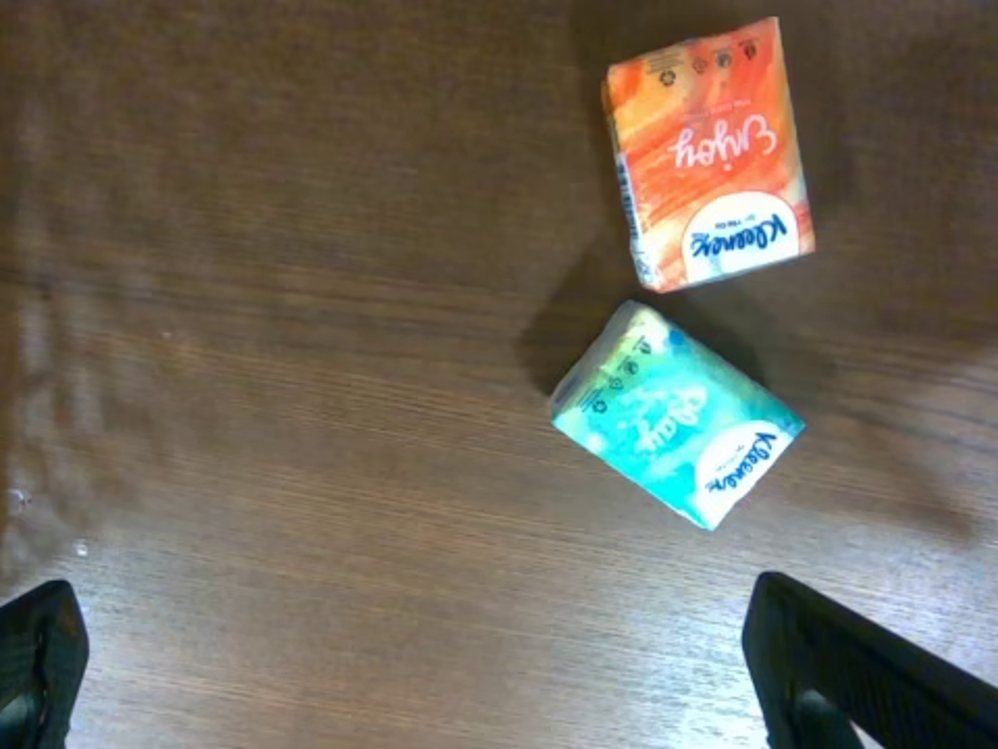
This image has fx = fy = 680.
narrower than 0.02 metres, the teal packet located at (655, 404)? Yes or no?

No

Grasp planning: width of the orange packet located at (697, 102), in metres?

About 0.055 metres

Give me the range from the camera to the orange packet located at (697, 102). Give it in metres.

About 0.210 metres

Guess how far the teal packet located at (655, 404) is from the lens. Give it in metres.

About 0.235 metres

